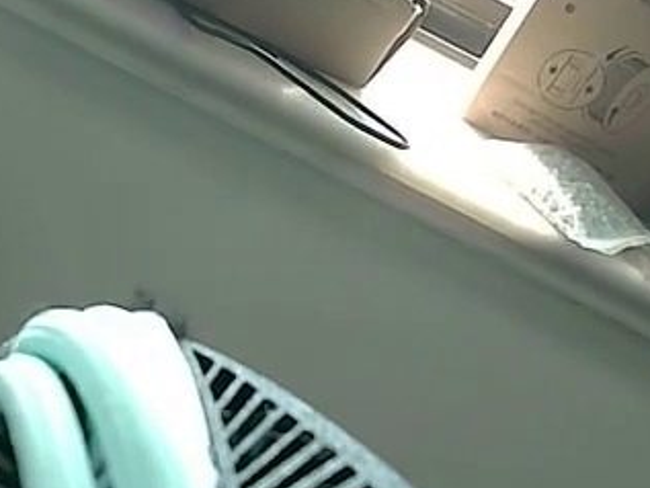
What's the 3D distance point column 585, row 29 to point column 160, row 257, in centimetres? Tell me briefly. Best guess: 24 cm.
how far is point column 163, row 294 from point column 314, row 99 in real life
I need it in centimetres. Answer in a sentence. They're about 13 cm apart.
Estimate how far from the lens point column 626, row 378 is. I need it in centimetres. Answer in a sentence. Point column 626, row 378 sits about 49 cm away.
